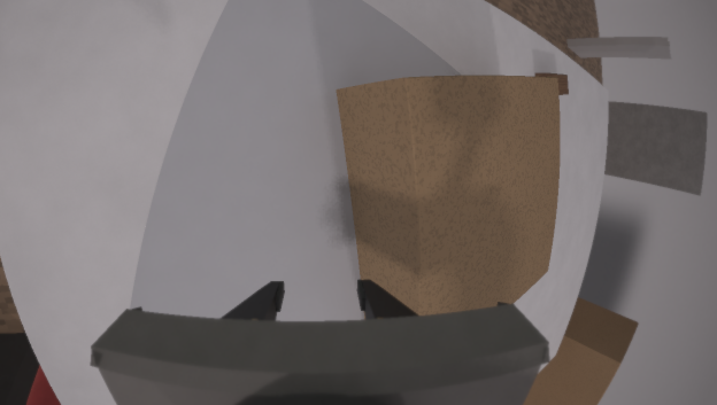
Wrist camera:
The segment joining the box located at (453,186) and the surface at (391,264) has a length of 0.070 m.
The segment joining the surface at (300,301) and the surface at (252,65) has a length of 0.179 m.
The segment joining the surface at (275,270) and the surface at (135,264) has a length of 0.101 m.
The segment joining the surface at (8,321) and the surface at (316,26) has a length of 1.507 m.
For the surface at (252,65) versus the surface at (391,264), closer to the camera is the surface at (252,65).
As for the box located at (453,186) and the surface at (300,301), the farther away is the surface at (300,301).
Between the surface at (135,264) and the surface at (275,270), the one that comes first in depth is the surface at (135,264).
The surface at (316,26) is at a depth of 0.203 m.
